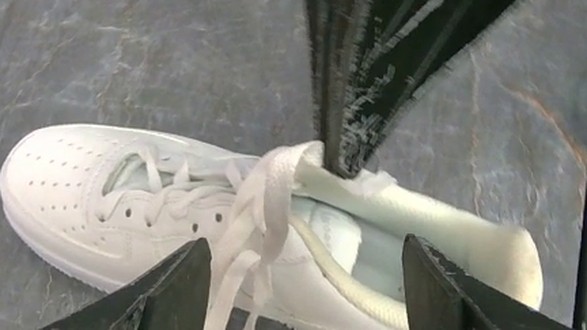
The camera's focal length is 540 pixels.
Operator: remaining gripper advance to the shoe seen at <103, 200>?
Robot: ~2.9 inches.
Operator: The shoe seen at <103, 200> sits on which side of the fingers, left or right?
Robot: Left.
